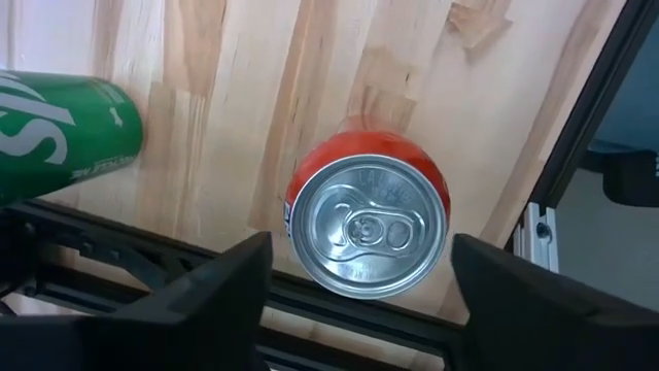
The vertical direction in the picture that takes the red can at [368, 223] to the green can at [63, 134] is up.
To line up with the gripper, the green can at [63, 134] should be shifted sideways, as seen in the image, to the right.
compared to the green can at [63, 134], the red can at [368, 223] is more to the right in this shot.
